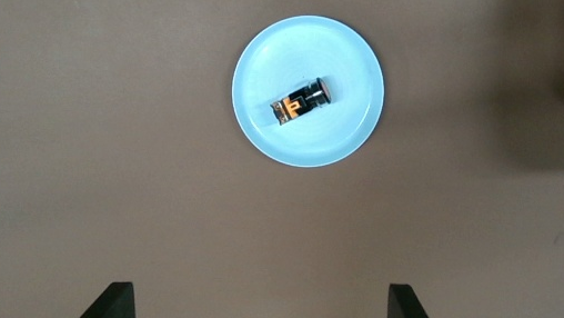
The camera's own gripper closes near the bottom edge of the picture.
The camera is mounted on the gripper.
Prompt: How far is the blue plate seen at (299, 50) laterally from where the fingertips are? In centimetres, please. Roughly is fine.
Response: Right 2 centimetres.

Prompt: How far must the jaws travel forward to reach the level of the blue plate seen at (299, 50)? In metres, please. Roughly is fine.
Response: 0.38 metres.

